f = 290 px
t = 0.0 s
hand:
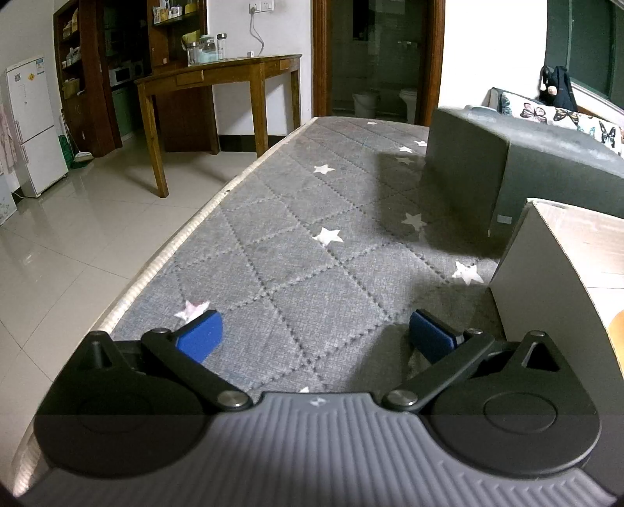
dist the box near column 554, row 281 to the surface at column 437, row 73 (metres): 2.02
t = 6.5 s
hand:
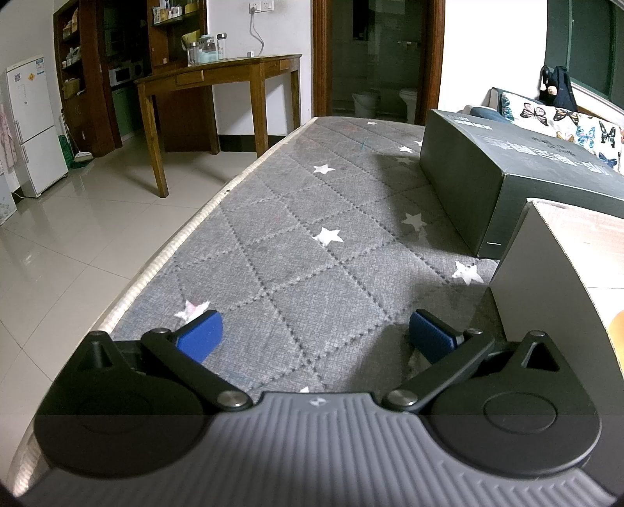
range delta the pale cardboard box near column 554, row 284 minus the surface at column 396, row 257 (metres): -0.10
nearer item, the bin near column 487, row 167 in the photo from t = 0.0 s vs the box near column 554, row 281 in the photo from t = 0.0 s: box
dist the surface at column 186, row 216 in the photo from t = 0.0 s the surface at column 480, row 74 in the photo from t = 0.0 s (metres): 2.11
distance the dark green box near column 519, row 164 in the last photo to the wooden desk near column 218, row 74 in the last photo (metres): 1.40
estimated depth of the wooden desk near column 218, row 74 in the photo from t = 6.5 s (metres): 1.18
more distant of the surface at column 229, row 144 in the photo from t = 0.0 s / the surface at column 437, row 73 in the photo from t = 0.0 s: surface at column 229, row 144 in the photo from t = 0.0 s
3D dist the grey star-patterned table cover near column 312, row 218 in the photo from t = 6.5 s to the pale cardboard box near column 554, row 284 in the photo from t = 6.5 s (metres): 0.19
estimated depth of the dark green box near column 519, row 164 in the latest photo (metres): 0.18
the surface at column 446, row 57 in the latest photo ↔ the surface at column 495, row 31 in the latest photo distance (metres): 0.45
